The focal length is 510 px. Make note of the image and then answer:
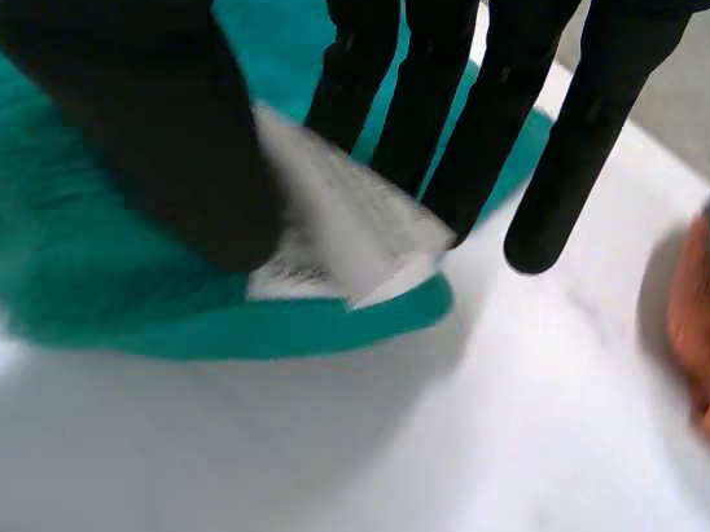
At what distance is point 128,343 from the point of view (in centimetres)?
12.6

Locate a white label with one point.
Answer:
[333,233]

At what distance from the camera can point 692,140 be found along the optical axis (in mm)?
513

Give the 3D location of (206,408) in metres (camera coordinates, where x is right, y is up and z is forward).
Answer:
(-0.037, -0.036, 0.128)

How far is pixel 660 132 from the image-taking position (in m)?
0.525

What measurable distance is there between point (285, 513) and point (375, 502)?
2.5 centimetres

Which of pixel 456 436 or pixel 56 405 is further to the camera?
pixel 456 436

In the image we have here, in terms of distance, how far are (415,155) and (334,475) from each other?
0.286 feet

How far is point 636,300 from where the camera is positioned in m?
0.266

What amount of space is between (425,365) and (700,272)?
0.152 meters

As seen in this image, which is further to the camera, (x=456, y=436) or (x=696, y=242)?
(x=696, y=242)

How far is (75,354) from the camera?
0.123m

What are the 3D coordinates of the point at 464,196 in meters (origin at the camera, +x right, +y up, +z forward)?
(0.029, 0.018, 0.134)

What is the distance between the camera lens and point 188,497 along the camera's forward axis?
0.113 m

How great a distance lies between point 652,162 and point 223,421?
1.567 ft

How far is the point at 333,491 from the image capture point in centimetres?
12.9

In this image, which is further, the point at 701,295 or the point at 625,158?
the point at 625,158

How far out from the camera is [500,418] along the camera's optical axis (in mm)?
170
